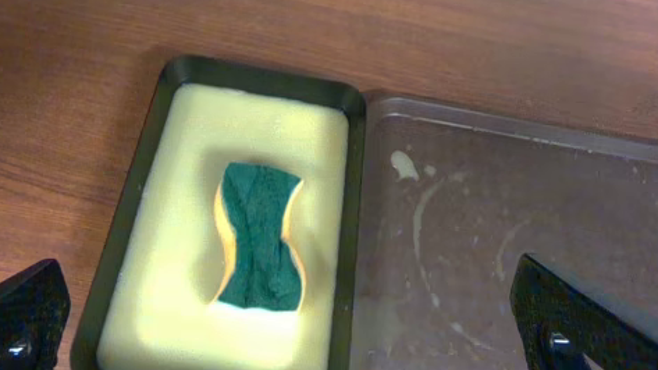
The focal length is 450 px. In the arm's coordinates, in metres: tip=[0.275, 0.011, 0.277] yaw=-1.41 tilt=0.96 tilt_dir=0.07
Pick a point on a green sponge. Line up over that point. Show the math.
Green sponge: at (262, 234)
Going straight down, the gripper lands at: (246, 344)
Gap right in the image ≈ 0.008 m
Gap up in the image ≈ 0.078 m
Image right, in the arm's axes = (cos(yaw), sin(yaw)) = (cos(-1.41), sin(-1.41)) = (0.160, -0.987)
Image up, in the arm's axes = (-sin(yaw), cos(yaw)) = (0.987, 0.160)
Move = gap right × image right + gap up × image up = 0.008 × (0.160, -0.987) + 0.078 × (0.987, 0.160) = (0.078, 0.005) m
New position = tip + move = (0.275, 0.011) + (0.078, 0.005) = (0.353, 0.016) m
Length of the move = √(0.078² + 0.005²) = 0.078 m
Lined up before the move (within 0.02 m)? 0.078 ≥ 0.02, so no
